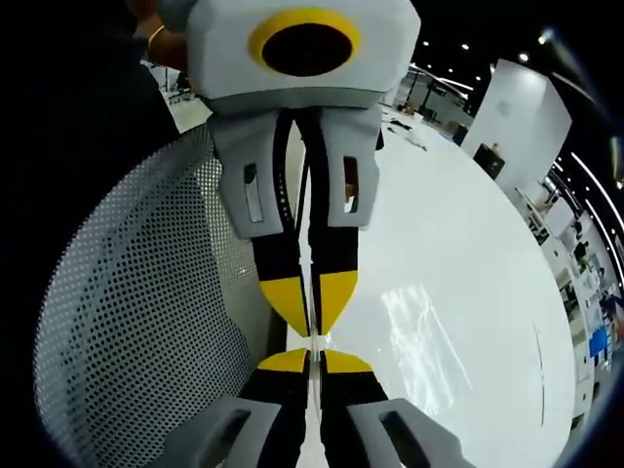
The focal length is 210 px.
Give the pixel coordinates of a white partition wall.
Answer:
[530,113]

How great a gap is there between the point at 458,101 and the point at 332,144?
5.694 meters

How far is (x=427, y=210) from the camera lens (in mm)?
390

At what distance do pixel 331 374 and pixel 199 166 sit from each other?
7.82 inches

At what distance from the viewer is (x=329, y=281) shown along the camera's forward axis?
110 mm

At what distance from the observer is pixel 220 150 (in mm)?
84

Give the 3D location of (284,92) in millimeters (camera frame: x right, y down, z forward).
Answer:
(-11, -59, 60)

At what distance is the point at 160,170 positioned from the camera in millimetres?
121

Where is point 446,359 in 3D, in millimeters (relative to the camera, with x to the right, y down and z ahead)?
(171, 141, 196)

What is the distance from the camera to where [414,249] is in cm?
30.5

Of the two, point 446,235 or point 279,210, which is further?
point 446,235

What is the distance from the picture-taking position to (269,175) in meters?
0.091

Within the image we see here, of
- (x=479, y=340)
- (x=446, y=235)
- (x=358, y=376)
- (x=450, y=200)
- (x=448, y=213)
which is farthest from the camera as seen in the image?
(x=450, y=200)

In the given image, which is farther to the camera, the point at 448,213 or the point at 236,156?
the point at 448,213

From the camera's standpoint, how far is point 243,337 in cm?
18.8

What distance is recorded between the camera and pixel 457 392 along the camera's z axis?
166 millimetres

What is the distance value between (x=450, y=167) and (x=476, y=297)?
66.3 centimetres

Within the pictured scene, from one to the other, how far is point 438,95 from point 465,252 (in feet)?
18.775
